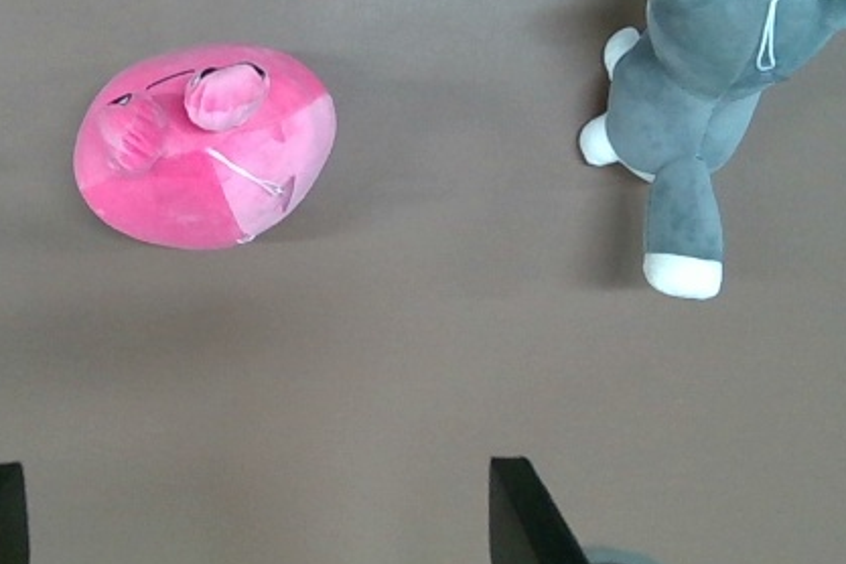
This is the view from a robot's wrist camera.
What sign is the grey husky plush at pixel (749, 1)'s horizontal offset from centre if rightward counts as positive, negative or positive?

positive

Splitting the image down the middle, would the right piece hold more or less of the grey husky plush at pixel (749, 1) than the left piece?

more

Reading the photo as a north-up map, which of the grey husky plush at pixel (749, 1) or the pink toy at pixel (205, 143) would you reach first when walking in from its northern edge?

the grey husky plush

